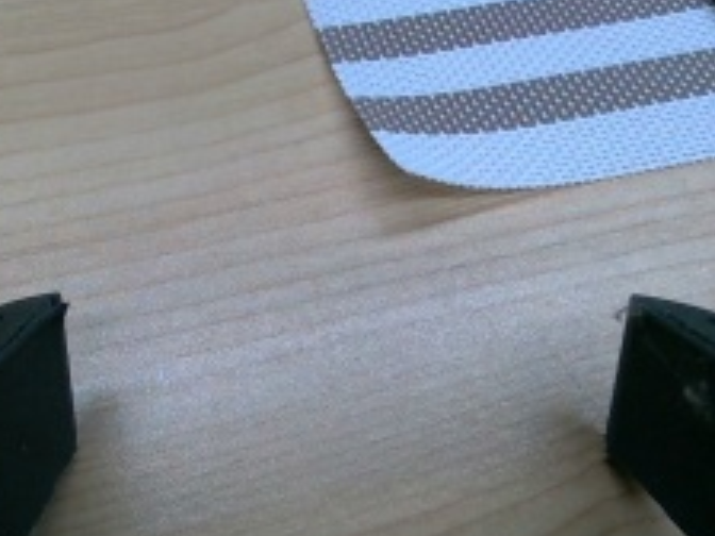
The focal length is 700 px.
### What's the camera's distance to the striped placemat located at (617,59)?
14.7 centimetres

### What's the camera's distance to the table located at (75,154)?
12.3 centimetres

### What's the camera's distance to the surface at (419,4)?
15.1 centimetres

